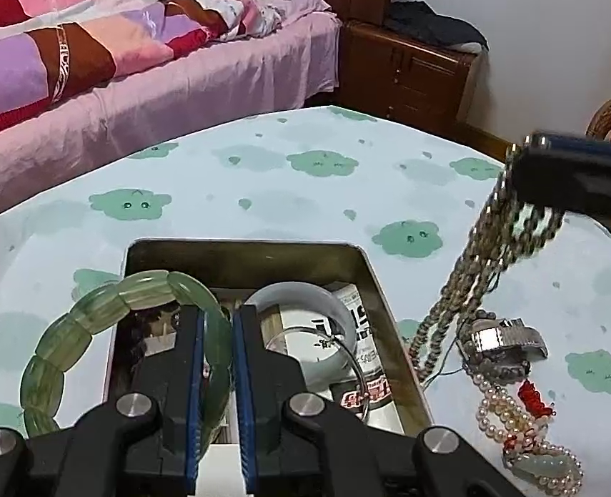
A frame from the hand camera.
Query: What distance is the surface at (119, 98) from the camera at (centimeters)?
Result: ~84.2 centimeters
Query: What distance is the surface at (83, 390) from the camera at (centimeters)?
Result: ~20.6 centimeters
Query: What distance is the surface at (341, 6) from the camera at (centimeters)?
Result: ~161.0 centimeters
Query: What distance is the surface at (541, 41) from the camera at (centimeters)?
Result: ~153.5 centimeters
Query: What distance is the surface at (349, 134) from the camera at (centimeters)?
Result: ~47.4 centimeters
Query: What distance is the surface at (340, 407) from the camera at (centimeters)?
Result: ~8.3 centimeters
